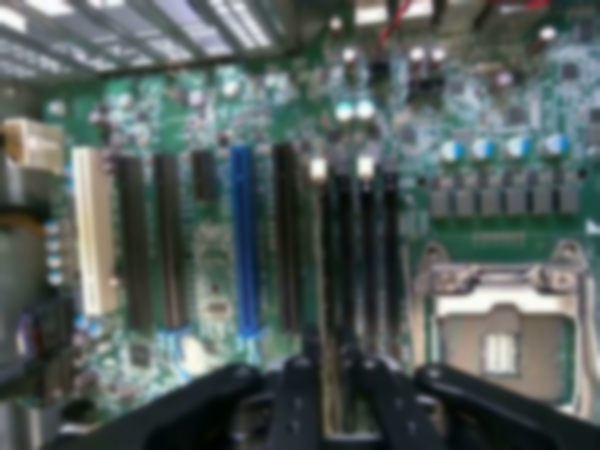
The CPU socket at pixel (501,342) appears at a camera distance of 16.4 centimeters.
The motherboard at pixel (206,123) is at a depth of 18.5 centimeters.
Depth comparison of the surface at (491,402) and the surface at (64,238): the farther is the surface at (64,238).
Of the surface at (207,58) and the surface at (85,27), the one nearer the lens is the surface at (85,27).
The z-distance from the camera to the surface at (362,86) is 17.0 centimeters.
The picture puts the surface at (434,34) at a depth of 16.2 centimeters.
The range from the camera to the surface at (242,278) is 17.7 centimeters.
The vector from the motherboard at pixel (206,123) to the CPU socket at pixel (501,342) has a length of 17.3 centimeters.
